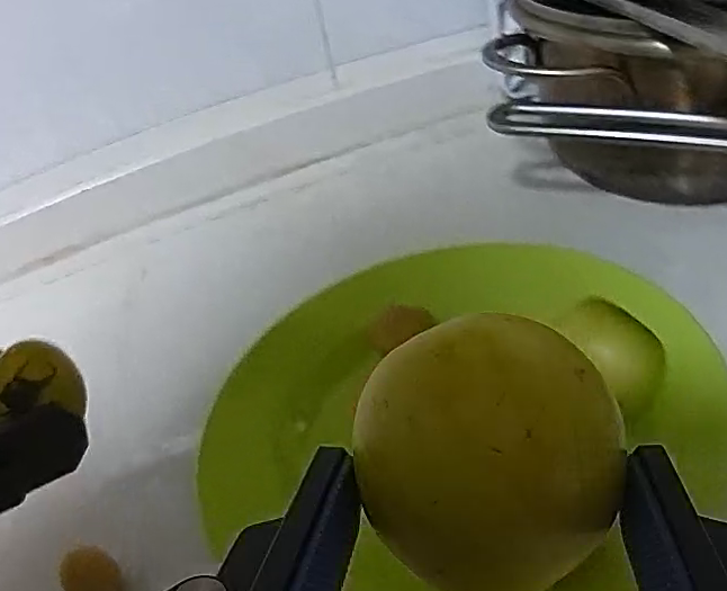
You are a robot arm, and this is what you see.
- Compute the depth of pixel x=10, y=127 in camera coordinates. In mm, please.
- Maybe 443 millimeters.
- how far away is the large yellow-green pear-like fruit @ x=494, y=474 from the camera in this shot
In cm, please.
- Approximately 10.2 centimeters.
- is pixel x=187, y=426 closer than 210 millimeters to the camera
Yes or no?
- no
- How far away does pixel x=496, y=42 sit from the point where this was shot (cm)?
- Its depth is about 37.2 centimeters.
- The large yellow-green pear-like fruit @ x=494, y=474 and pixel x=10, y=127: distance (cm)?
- Roughly 46.3 centimeters.
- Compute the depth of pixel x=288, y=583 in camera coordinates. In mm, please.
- Somewhere near 86 millimeters.
